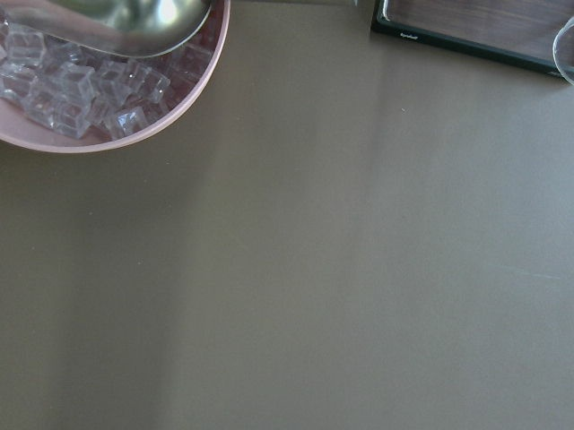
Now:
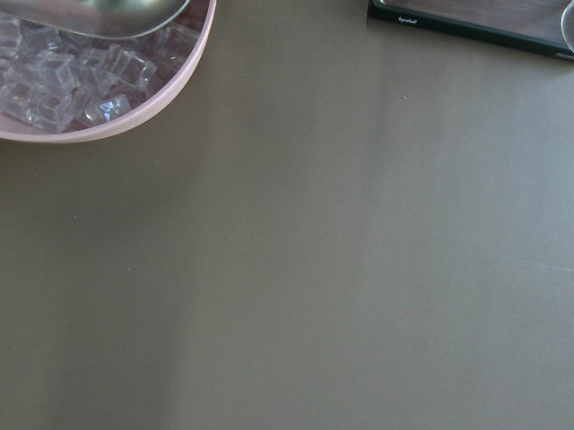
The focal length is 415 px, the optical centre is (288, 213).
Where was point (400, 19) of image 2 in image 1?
[402, 34]
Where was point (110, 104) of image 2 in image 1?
[127, 115]
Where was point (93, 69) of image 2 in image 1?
[112, 82]
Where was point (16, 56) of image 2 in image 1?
[40, 66]
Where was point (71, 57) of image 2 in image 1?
[91, 70]
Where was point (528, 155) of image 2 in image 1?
[517, 168]
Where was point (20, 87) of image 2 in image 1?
[43, 95]
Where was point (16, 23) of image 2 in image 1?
[40, 35]
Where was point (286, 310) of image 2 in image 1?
[284, 306]
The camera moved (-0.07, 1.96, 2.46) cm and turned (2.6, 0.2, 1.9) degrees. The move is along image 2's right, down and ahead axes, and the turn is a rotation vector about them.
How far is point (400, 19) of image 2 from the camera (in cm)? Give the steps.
In image 1: (402, 34)
Lens distortion: small
With the camera's turn undone = (402, 34) rotated by (-2.6, -0.2, -1.9) degrees = (393, 53)
Shift in y = 53 - 19 = 34 px
Pixels from centre = 53 - 213 = -160 px
Depth = (focal length × move down - pixels from centre × move ahead) / shift = (415 × 1.96 - (-160) × 2.46) / 34 = (813.4 - (-393.6)) / 34 = 1207 / 34 = 35.5 cm
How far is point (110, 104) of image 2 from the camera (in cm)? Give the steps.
In image 1: (127, 115)
Lens distortion: small
With the camera's turn undone = (127, 115) rotated by (-2.6, -0.2, -1.9) degrees = (124, 140)
Shift in y = 140 - 104 = 36 px
Pixels from centre = 140 - 213 = -73 px
Depth = (focal length × move down - pixels from centre × move ahead) / shift = (415 × 1.96 - (-73) × 2.46) / 36 = (813.4 - (-179.58)) / 36 = 992.98 / 36 = 27.6 cm
